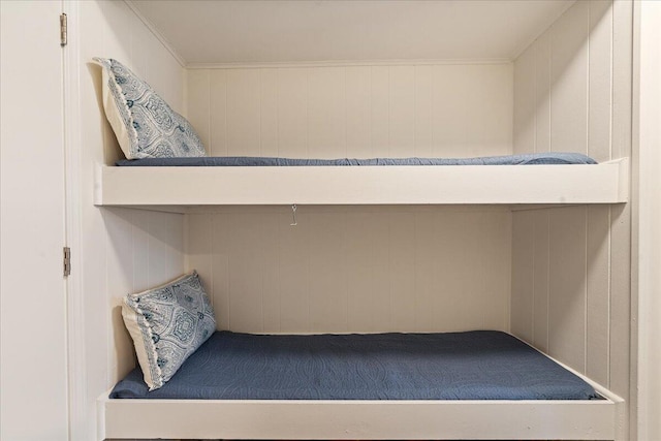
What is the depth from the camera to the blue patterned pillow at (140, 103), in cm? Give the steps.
Edges: (93, 57), (204, 156)
Actual span parallel to the image plane ~ 43.8 cm
Apparent span = sqrt((204 - 93)**2 + (156 - 57)**2) = 149 px
Focal length ~ 380 px
Depth = focal length * actual span / apparent span = 380 * 43.8 / 149 = 111.7 cm
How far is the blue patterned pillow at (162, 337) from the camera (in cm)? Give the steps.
Edges: (127, 294), (161, 387)
Actual span parallel to the image plane ~ 31.3 cm
Apparent span = sqrt((161 - 127)**2 + (387 - 294)**2) = 99 px
Depth = focal length * actual span / apparent span = 380 * 31.3 / 99 = 120.1 cm
